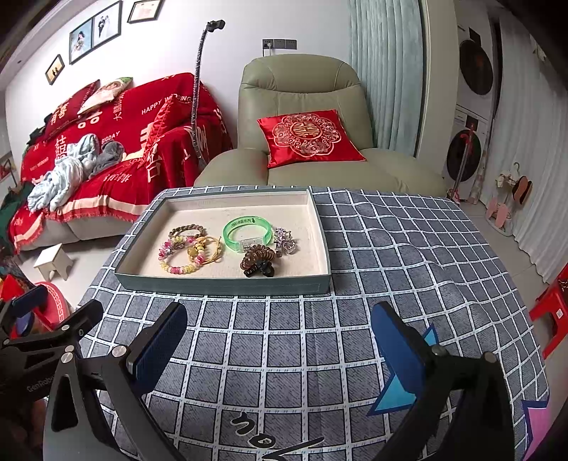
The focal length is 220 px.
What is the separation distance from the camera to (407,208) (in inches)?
16.08

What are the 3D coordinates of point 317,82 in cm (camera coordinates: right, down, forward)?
(22.8, -92.2, 100.1)

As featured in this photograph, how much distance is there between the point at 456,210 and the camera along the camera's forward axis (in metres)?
0.409

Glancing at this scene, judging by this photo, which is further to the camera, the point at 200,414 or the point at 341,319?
the point at 341,319

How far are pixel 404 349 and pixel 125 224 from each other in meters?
1.261

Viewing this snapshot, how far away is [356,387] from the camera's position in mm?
168

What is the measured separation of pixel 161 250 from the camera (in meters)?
0.302

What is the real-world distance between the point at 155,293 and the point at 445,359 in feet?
1.022

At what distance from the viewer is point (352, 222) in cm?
37.0

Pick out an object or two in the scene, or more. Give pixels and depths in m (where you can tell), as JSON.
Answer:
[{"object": "grey-blue tray", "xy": [227, 285], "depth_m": 0.246}, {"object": "green armchair", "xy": [302, 106], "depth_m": 1.030}, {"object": "green bangle", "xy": [247, 232]}, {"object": "brown coil hair tie", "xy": [258, 257]}]

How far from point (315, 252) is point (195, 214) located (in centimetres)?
24.1

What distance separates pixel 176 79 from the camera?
1078mm

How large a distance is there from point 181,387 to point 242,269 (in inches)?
6.48

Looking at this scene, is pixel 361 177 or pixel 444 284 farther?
pixel 361 177

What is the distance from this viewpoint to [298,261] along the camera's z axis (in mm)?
301

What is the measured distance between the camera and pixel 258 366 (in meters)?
0.192

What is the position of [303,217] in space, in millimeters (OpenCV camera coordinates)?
(44, -43, 382)

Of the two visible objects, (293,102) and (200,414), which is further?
(293,102)
